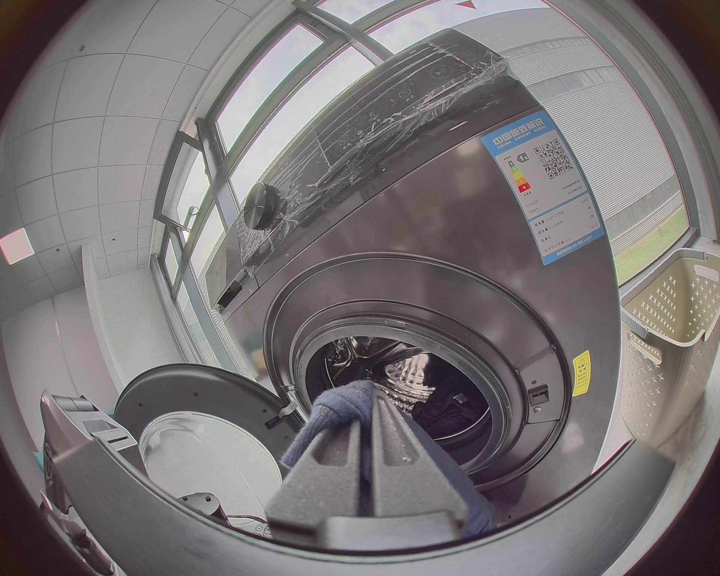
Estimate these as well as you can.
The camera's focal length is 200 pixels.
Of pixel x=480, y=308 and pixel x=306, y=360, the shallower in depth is pixel x=480, y=308.
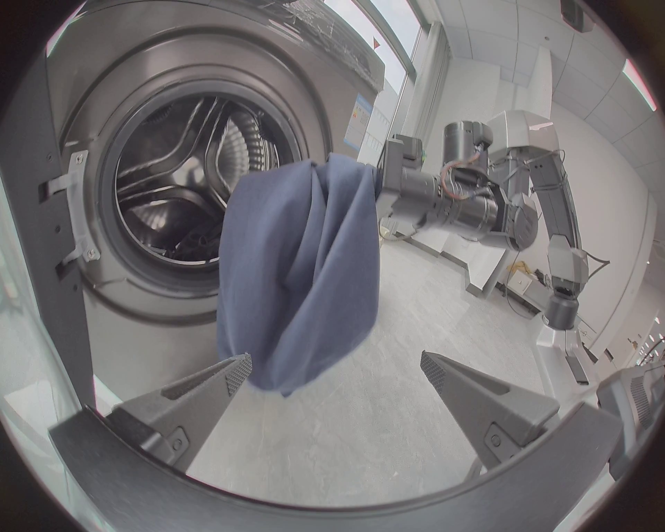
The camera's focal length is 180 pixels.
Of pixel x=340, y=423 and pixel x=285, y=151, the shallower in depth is pixel x=285, y=151.
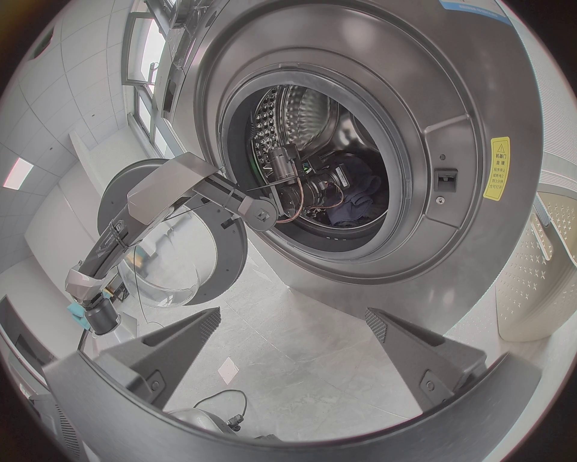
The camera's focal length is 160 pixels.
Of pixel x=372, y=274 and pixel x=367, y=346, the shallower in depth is pixel x=372, y=274.
